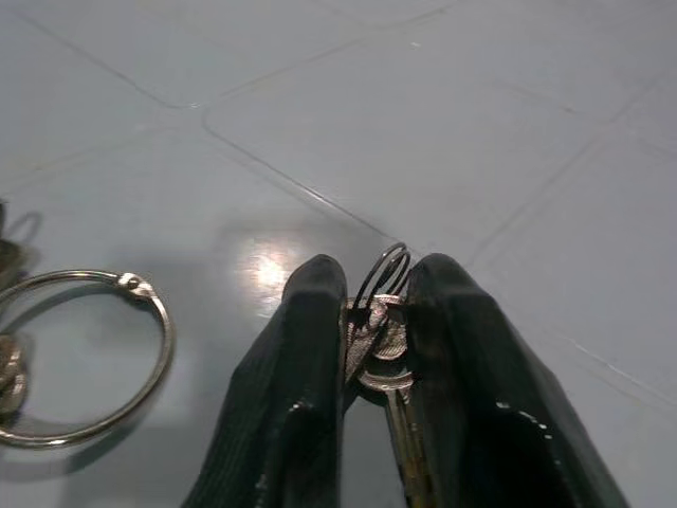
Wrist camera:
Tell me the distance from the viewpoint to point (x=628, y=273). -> 0.128 metres
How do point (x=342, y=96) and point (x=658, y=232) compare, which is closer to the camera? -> point (x=658, y=232)
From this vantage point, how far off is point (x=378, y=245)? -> 0.122 metres
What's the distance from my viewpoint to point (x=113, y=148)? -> 0.138 metres
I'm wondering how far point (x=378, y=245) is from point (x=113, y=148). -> 0.089 metres
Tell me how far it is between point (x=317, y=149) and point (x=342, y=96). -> 0.035 metres
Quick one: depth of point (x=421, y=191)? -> 0.142 metres
